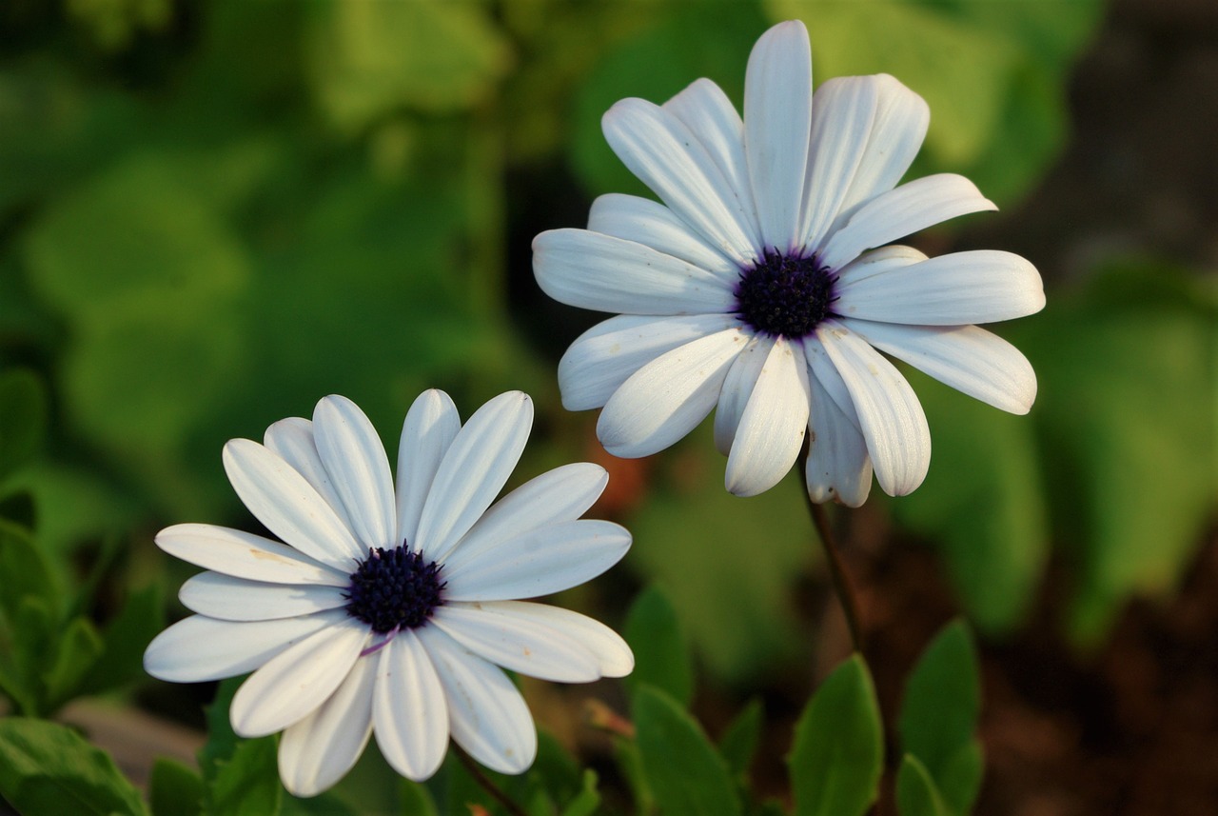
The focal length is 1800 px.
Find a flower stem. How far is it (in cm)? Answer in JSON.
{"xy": [834, 559], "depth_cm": 21.8}
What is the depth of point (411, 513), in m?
0.22
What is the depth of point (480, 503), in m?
0.21
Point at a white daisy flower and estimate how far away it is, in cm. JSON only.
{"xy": [782, 282], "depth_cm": 21.9}
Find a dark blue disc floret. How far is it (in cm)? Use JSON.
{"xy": [786, 295], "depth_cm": 21.6}
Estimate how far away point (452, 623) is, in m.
0.20
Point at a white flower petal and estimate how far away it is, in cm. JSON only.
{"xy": [778, 128], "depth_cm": 22.5}
